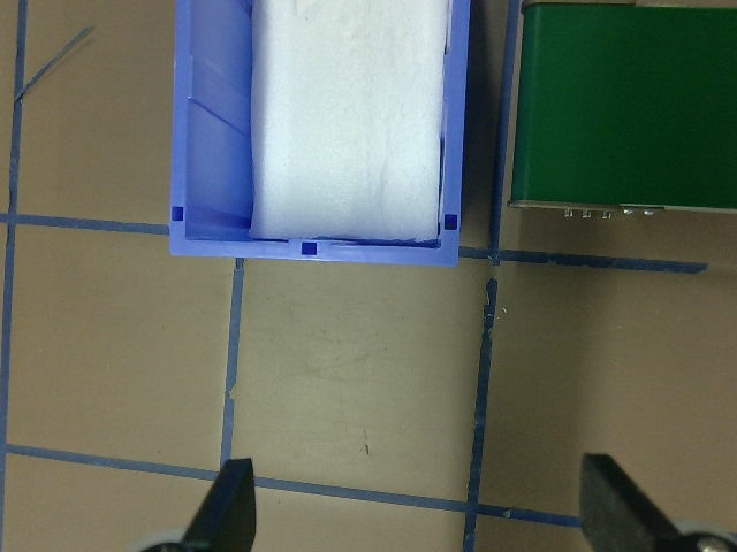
Ranking the spot at pixel x=195, y=347 and the spot at pixel x=517, y=200 by depth, the farther comes out as the spot at pixel x=195, y=347.
Looking through the camera, the spot at pixel x=319, y=222 is about 470 mm away.
The estimated depth of the spot at pixel x=553, y=237 from the camera is 479 mm.
Looking through the camera, the spot at pixel x=36, y=113 is about 529 mm away.
The distance between the lens and the spot at pixel x=379, y=269 is 497 mm.
